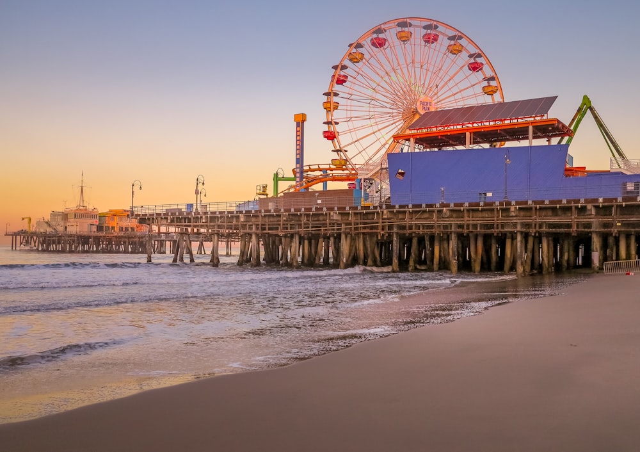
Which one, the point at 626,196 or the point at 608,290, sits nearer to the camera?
the point at 608,290

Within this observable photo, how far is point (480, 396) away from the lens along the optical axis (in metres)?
4.34

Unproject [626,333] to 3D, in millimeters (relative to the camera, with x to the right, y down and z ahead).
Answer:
(4126, 1444, 6844)

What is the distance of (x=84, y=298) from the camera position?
16547 mm

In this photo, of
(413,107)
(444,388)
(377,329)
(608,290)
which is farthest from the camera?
(413,107)

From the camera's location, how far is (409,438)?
3.46 metres

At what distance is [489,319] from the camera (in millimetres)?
9469

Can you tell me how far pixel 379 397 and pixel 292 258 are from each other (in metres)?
33.6

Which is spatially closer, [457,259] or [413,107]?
[457,259]

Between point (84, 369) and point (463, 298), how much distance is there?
11.5m

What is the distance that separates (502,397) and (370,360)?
2150mm

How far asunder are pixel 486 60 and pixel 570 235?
82.6 ft

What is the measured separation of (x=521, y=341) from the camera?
271 inches

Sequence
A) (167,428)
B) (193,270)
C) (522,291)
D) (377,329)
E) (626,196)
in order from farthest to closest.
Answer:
1. (193,270)
2. (626,196)
3. (522,291)
4. (377,329)
5. (167,428)

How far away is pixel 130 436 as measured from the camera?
372 cm

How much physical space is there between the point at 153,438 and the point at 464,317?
26.0 ft

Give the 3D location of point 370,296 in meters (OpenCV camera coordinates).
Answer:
(1.70, 2.34, 16.95)

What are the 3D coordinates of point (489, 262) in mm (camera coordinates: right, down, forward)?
(12738, 2721, 38219)

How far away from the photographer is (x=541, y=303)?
11.8 m

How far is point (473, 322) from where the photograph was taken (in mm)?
9281

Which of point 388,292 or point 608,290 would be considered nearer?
point 608,290

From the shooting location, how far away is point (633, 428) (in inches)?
134

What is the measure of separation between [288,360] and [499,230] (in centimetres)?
2500
